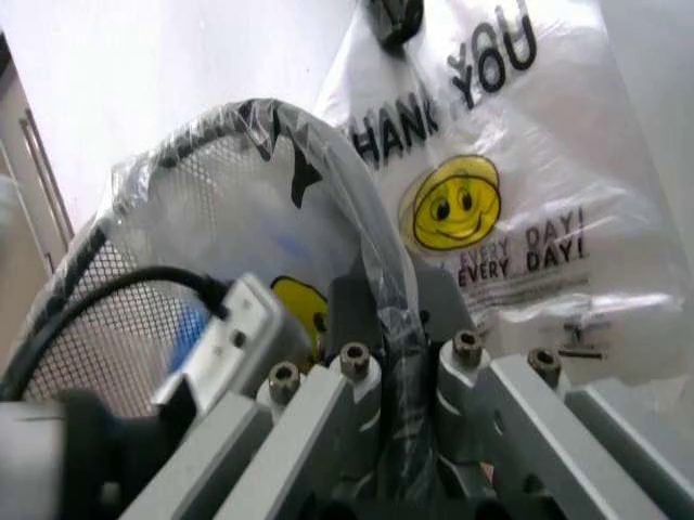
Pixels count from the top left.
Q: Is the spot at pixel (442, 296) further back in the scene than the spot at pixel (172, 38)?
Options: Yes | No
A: No
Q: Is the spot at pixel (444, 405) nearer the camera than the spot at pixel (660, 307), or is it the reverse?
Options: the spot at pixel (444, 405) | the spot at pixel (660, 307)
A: the spot at pixel (444, 405)
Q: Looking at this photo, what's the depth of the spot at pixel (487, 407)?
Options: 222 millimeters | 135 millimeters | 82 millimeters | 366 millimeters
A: 82 millimeters
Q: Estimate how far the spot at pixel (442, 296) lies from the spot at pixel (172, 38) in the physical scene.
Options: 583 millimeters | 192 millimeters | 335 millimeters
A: 583 millimeters
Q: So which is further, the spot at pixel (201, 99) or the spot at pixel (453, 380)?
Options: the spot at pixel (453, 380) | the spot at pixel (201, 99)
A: the spot at pixel (201, 99)
